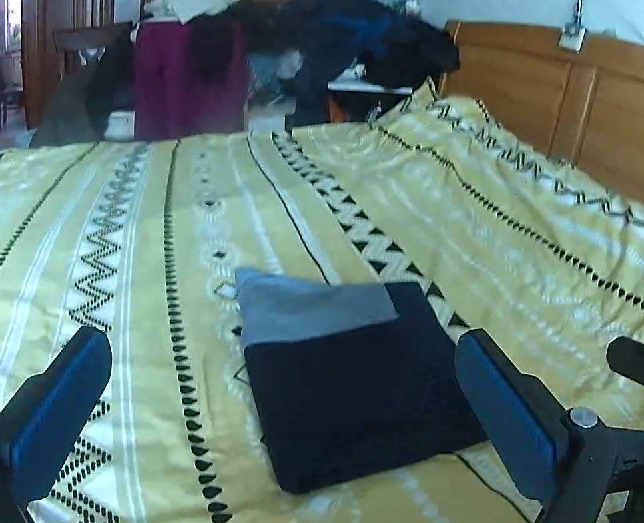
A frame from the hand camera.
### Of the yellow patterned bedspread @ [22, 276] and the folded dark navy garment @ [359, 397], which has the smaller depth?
folded dark navy garment

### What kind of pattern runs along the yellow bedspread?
Stripes with zigzags, triangles and dots

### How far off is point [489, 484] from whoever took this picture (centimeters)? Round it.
40

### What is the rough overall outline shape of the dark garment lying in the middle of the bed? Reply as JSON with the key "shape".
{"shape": "square"}

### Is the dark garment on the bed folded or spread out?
The dark garment is folded.

